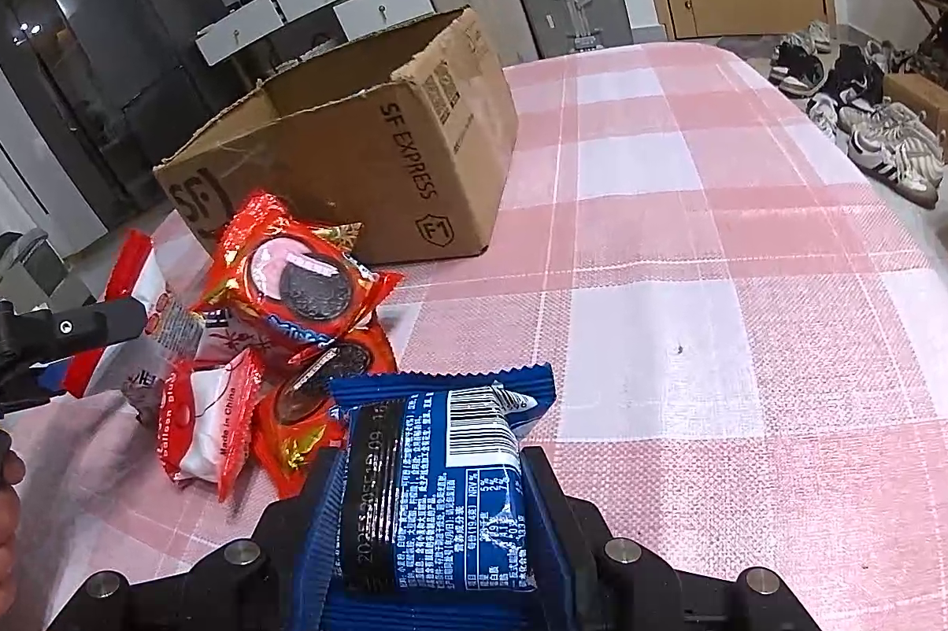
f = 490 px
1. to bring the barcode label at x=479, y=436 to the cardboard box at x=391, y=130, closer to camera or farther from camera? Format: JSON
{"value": "farther"}
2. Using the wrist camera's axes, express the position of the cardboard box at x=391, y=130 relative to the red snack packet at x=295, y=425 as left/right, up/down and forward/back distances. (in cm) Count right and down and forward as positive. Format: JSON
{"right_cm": 4, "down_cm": -14, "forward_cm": 4}
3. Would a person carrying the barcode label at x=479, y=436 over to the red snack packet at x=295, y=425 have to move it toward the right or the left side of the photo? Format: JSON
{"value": "left"}
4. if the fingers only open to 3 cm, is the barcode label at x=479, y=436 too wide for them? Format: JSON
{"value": false}
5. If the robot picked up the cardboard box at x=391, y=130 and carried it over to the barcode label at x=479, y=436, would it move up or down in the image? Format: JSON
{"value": "down"}
